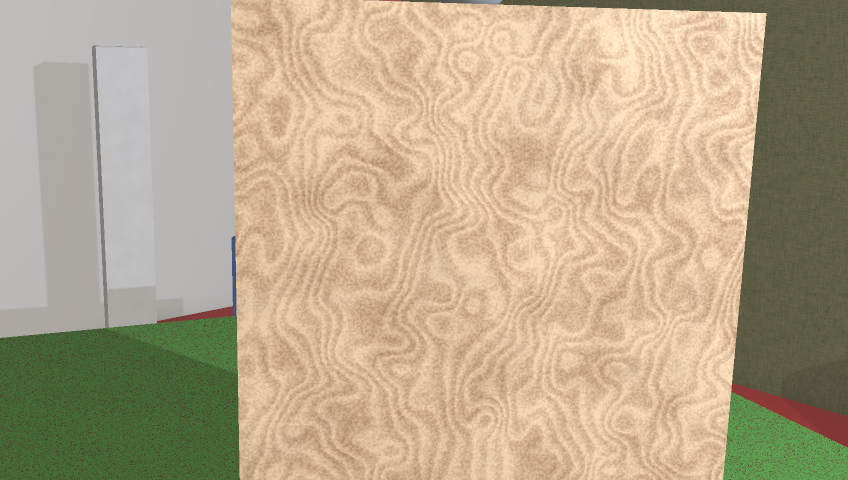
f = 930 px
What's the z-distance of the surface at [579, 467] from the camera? 60.0 centimetres
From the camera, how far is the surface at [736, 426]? 104.7 centimetres
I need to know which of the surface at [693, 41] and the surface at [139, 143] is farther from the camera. the surface at [139, 143]
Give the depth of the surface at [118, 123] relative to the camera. 286.8 centimetres
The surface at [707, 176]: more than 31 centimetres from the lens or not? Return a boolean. true
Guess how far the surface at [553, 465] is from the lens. 59.7 centimetres
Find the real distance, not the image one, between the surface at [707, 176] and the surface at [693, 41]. 8.3 centimetres
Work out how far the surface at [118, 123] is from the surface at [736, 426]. 230.5 centimetres
